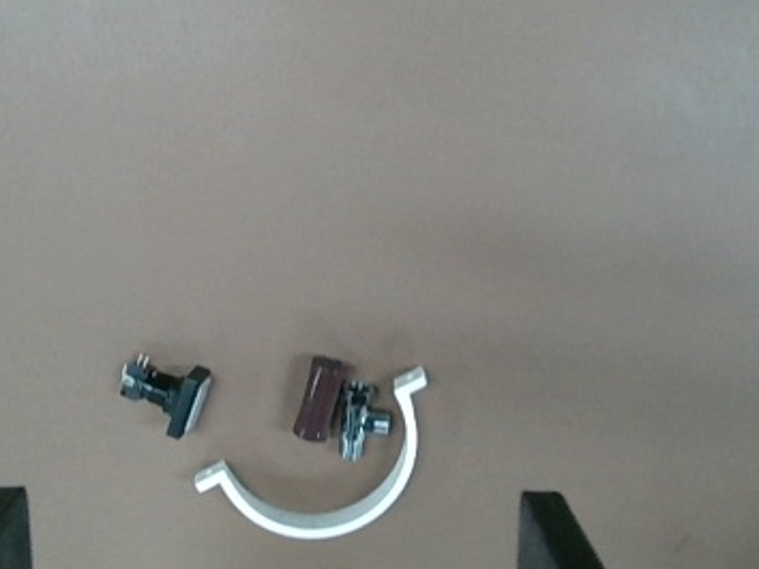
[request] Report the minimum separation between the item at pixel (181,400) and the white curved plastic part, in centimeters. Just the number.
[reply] 3.8
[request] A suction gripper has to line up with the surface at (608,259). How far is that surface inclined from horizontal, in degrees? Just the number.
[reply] 0
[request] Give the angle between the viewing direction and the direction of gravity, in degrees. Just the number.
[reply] 14
